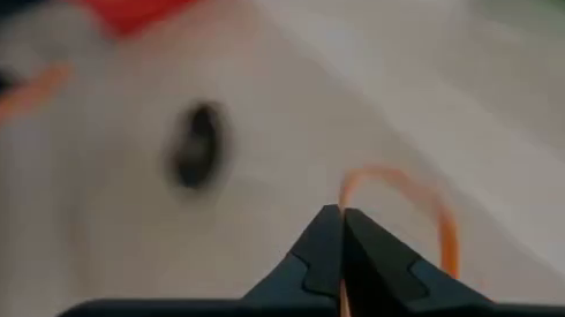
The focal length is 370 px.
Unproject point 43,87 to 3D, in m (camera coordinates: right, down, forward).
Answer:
(-0.211, -0.063, 0.343)

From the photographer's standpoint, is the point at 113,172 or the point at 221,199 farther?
the point at 113,172

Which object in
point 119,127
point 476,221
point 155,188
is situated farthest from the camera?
point 119,127

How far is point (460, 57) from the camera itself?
0.746ft

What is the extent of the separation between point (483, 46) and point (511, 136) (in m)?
0.074

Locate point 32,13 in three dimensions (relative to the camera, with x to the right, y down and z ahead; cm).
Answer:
(-29.4, -17.2, 45.9)

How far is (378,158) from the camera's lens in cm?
20.0

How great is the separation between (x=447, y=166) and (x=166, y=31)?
27.6 cm

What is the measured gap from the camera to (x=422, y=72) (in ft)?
0.750

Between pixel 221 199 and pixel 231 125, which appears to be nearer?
pixel 221 199

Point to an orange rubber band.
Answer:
[400,194]

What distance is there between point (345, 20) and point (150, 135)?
167 millimetres

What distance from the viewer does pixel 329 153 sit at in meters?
0.211

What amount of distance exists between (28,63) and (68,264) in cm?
25.7

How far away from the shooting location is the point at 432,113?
20.7cm

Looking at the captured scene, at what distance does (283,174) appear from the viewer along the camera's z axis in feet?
0.695

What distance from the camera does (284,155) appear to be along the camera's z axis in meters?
0.220

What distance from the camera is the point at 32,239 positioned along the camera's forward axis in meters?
0.236
